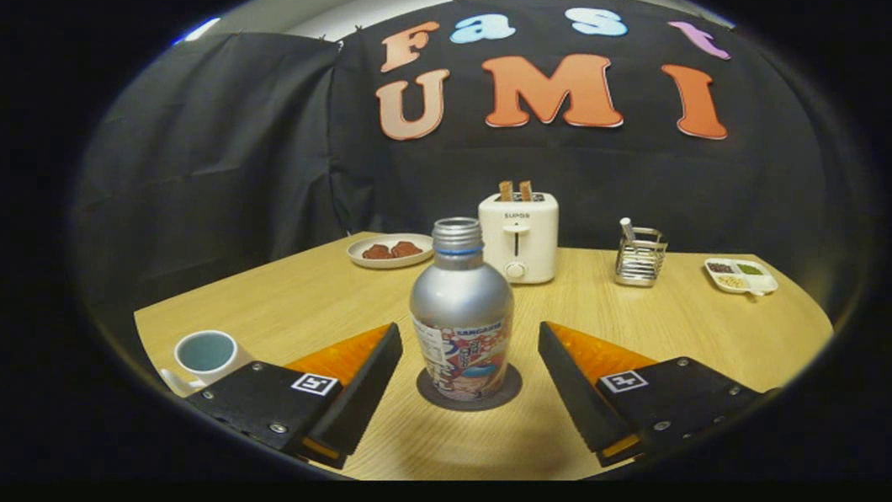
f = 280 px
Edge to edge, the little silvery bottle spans 66mm.
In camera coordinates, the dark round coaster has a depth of 214mm.
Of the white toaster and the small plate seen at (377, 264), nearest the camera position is the white toaster.
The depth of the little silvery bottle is 159mm.
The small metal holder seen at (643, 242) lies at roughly 368mm from the camera.
